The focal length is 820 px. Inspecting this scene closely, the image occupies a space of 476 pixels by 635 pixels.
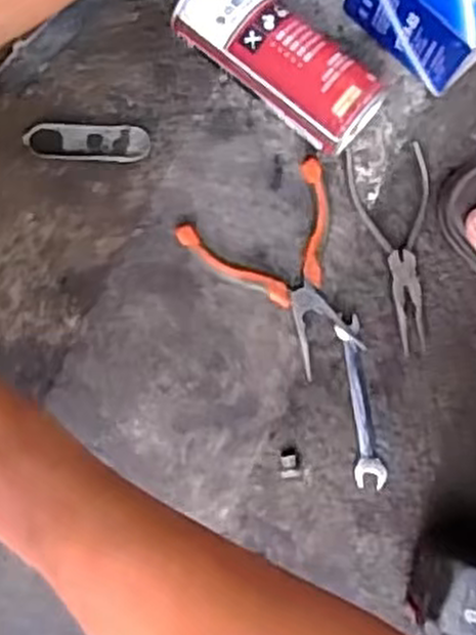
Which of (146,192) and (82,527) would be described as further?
(146,192)

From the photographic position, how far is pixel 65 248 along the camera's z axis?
0.61 meters

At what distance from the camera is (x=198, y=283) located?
607 millimetres

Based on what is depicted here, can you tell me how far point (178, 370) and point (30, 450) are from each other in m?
0.26

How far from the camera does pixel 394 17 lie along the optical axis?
0.58m

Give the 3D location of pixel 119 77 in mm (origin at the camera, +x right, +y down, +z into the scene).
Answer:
(-93, -188, 621)

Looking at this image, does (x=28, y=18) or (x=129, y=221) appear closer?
(x=28, y=18)

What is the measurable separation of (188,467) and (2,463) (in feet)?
0.88

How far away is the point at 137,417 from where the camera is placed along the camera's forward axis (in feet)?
1.96

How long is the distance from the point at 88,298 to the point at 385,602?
0.958ft

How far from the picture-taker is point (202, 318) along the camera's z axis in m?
0.61

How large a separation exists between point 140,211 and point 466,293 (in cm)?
24.8

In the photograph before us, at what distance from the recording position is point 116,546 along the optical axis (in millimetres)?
318

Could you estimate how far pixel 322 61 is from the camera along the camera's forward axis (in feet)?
1.83

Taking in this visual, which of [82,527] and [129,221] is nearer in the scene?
[82,527]

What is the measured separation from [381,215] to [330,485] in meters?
0.20

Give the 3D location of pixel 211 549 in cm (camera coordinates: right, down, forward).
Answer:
(-1.1, 8.7, 32.8)

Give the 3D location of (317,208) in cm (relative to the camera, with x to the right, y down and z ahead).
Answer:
(5.8, -8.1, 60.1)

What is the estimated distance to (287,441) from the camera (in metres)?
0.60

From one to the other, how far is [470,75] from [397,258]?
15.8cm

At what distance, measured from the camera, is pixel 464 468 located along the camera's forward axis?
603 millimetres
